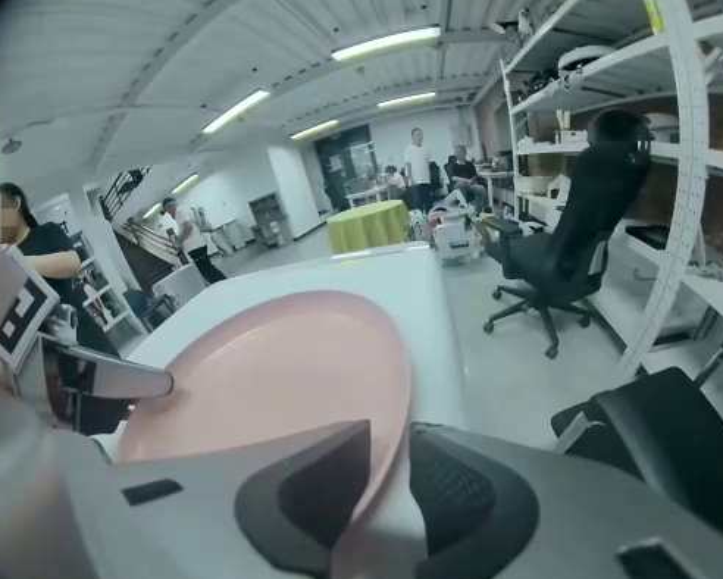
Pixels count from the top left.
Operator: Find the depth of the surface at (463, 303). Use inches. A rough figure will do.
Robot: 59 in
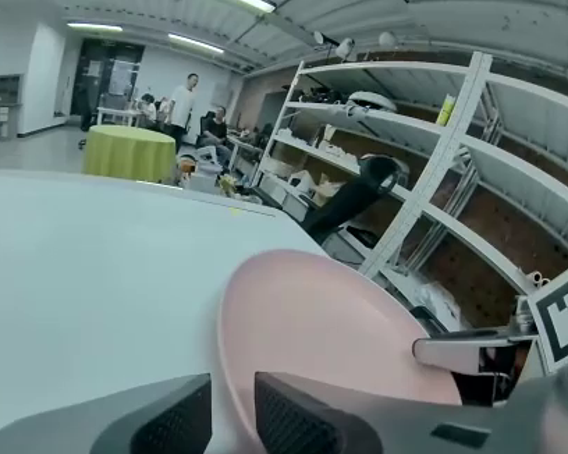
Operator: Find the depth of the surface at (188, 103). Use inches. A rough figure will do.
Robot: 122 in
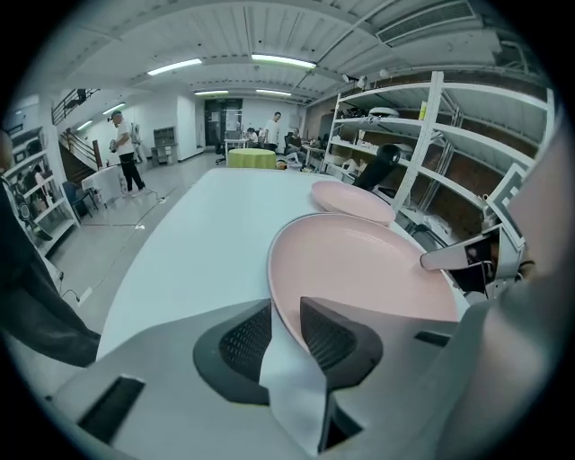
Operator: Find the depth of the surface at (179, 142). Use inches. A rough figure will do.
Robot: 139 in
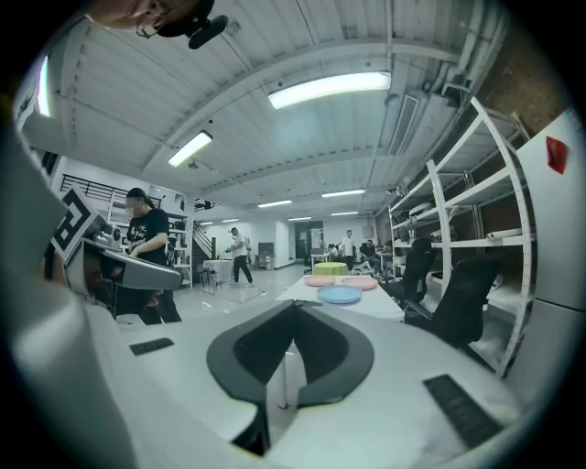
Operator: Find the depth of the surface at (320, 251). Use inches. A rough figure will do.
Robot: 196 in
